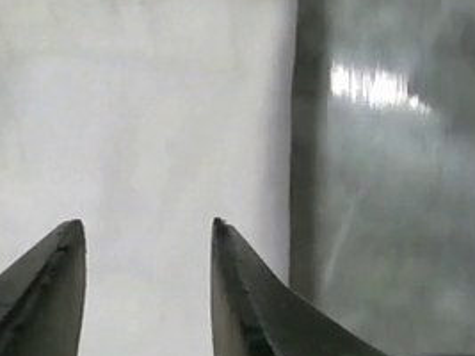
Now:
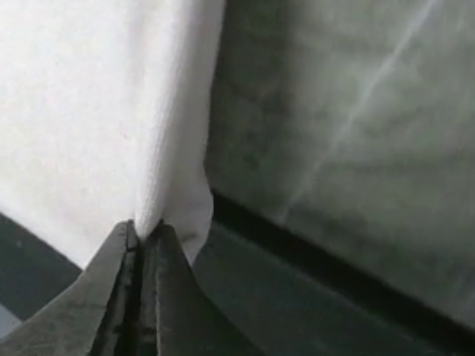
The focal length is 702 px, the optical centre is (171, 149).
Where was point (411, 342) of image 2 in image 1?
out of view
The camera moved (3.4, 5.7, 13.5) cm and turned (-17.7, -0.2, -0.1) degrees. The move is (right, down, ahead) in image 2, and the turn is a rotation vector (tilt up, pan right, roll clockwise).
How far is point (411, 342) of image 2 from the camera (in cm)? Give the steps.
Match in image 1: out of view, so can't triangulate
Estimated depth ≈ 14.2 cm
